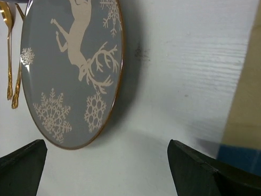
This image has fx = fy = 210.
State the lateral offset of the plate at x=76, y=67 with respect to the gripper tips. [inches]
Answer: 1.4 inches left to line up with the plate at x=76, y=67.
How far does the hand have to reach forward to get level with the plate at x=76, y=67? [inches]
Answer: 4.8 inches ahead.
